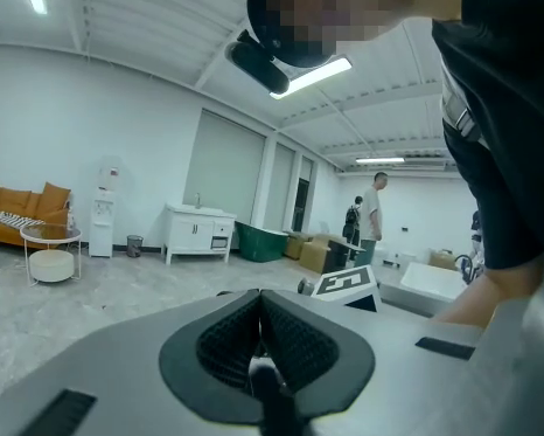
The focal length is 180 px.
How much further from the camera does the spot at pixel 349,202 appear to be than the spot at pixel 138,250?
3.68 meters

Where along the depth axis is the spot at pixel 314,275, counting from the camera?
3.62 meters

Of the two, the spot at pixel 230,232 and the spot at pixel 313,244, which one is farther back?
The spot at pixel 313,244

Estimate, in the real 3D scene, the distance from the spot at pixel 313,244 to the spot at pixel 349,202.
2.96 meters

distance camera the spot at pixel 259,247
3.63 meters

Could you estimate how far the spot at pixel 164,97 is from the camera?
2.48 meters

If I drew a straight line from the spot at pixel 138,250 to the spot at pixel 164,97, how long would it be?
2.77 meters

